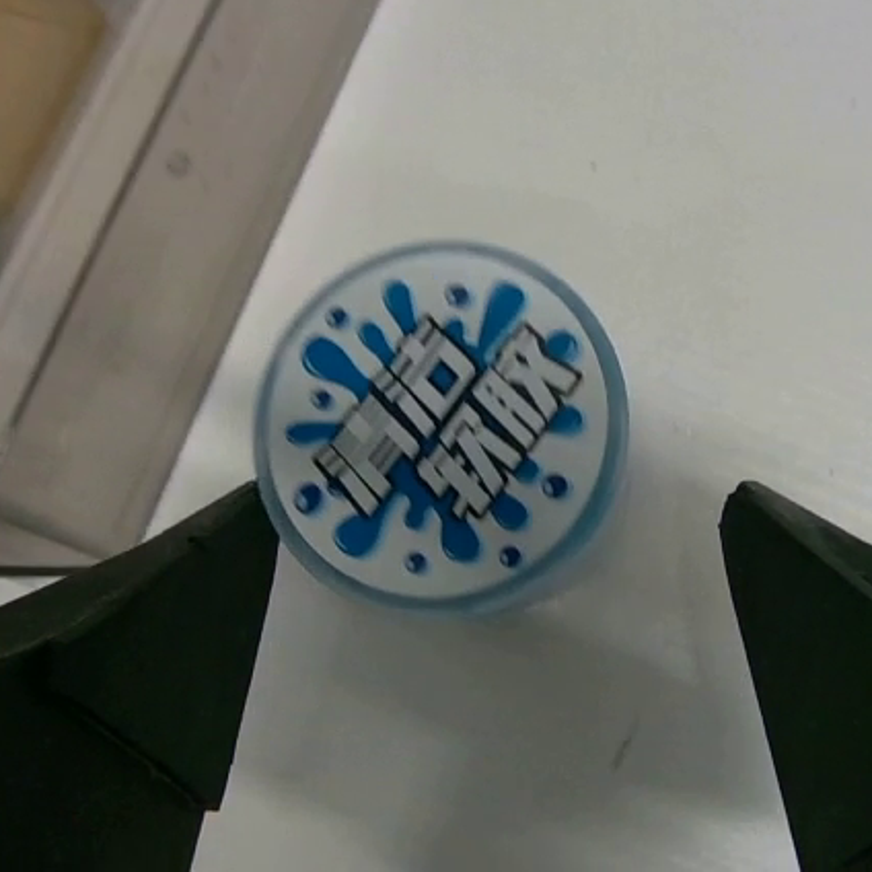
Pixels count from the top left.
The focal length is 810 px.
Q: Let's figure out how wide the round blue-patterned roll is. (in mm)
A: roughly 63 mm
